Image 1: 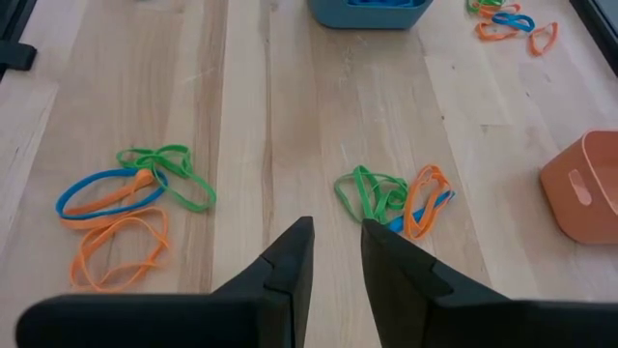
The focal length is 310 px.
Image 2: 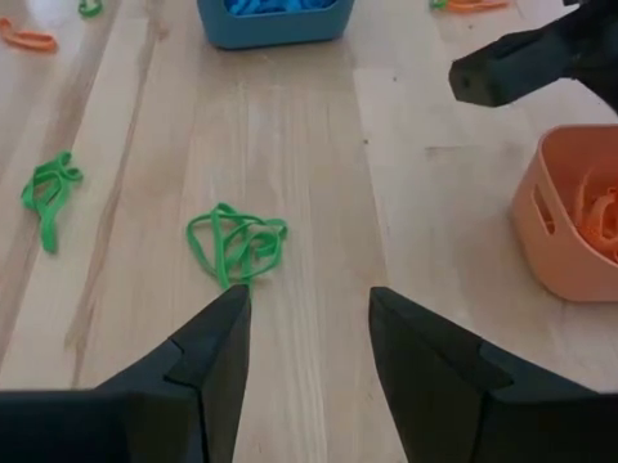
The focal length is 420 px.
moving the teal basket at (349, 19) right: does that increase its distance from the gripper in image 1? yes
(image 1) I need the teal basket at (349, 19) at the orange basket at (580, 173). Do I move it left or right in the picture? right
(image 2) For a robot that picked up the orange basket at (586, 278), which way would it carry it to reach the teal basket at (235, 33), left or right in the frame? left
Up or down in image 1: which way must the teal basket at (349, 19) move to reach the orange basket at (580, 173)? down
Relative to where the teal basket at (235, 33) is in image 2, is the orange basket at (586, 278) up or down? down
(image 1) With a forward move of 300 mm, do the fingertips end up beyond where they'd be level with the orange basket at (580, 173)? yes
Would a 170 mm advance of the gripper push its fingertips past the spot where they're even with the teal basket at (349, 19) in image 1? no
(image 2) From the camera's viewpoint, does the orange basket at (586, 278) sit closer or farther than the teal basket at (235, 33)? closer
